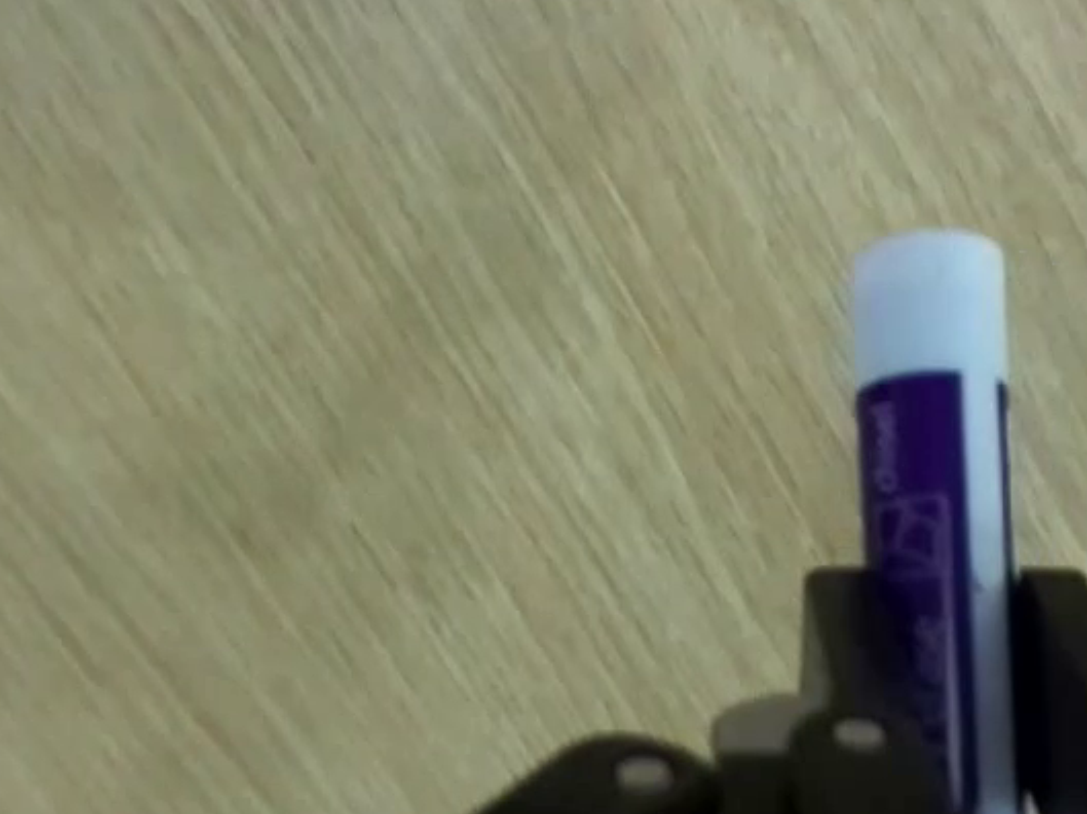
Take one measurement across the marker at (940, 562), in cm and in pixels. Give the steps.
Actual span ≈ 1.5 cm
Opposite edges: (868, 566), (1010, 560)
Span in the image = √((1010 - 868)² + (566 - 560)²) = 142 px
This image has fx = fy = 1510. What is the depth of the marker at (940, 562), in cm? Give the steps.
Depth = focal length · actual span / span in the image = 1510 · 1.5 / 142 = 16.0 cm
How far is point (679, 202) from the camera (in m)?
0.224
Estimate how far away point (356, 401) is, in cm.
22.6
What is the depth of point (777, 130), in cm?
22.2
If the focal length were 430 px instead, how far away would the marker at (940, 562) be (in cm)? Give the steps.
Depth = focal length · actual span / span in the image = 430 · 1.5 / 142 = 4.5 cm
